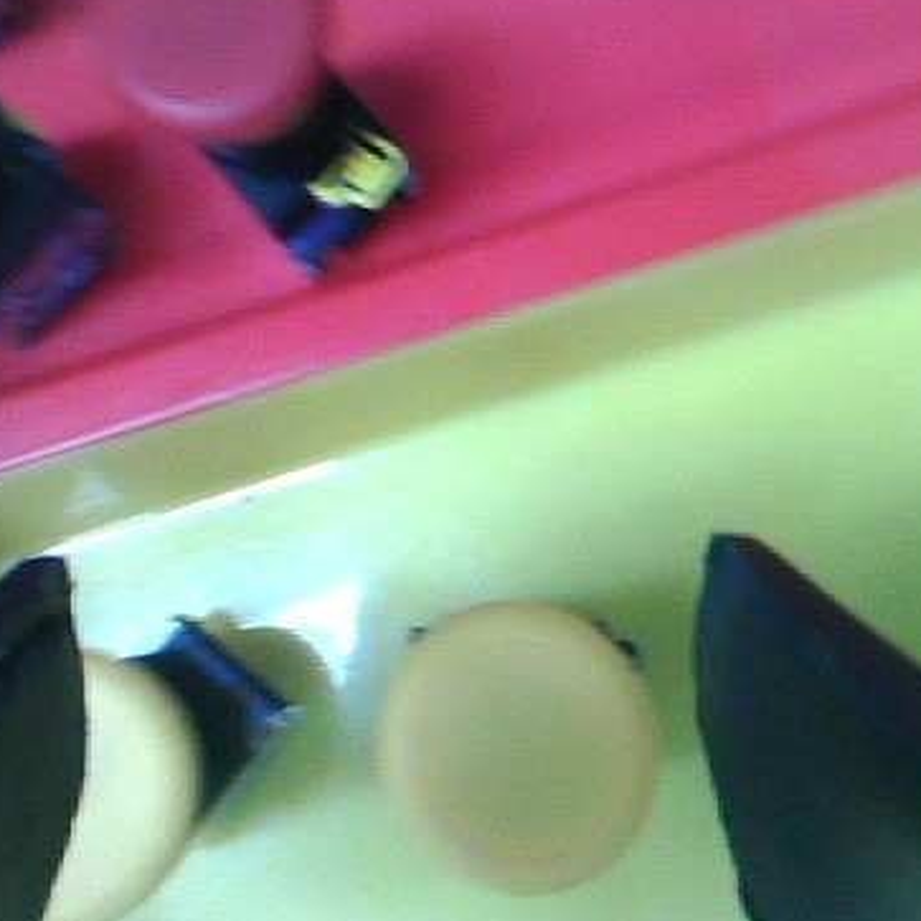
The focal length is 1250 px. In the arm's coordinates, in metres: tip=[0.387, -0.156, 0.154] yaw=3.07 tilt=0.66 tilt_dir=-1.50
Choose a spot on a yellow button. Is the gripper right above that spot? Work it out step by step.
Yellow button: at (521, 724)
Where the gripper would land: (457, 654)
Gap right in the picture ≈ 0.008 m
Gap up in the picture ≈ -0.008 m
Picture right, in the arm's axes = (cos(yaw), sin(yaw)) = (cos(3.07), sin(3.07)) = (-0.997, 0.072)
Picture up, in the arm's axes = (-sin(yaw), cos(yaw)) = (-0.072, -0.997)
Move = gap right · picture right + gap up · picture up = 0.008 · (-0.997, 0.072) + (-0.008) · (-0.072, -0.997) = (-0.007, 0.009) m
Goal = tip + move = (0.387, -0.156) + (-0.007, 0.009) = (0.380, -0.147) m
Distance to move = √((-0.007)² + 0.009²) = 0.011 m
Lined up (within 0.02 m)? 0.011 < 0.02, so yes
